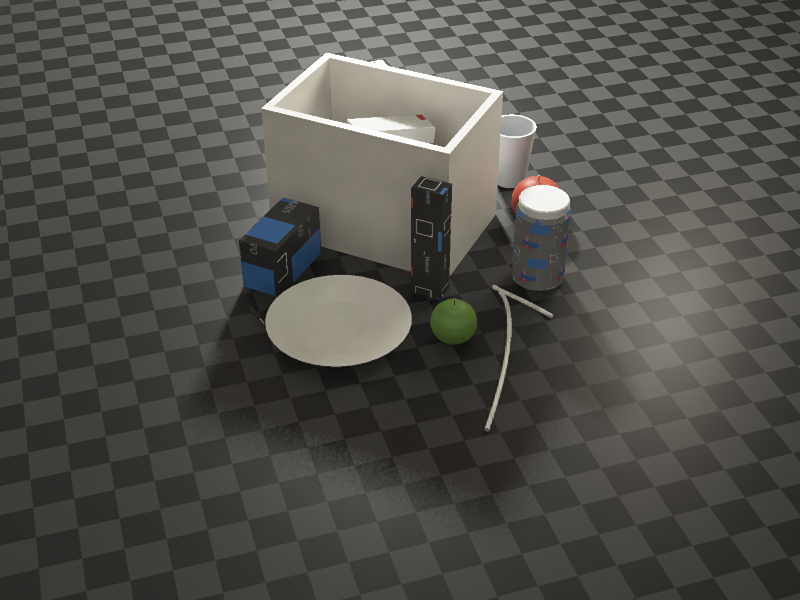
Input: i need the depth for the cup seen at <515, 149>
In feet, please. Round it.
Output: ~6 feet
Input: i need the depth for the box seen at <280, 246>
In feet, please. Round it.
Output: ~6 feet
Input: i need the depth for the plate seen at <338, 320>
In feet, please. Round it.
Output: ~6 feet
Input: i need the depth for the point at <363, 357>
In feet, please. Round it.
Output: ~5 feet
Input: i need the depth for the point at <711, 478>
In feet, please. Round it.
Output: ~5 feet
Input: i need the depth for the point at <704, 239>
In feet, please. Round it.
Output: ~6 feet
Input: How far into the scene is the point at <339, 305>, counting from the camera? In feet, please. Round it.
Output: ~6 feet
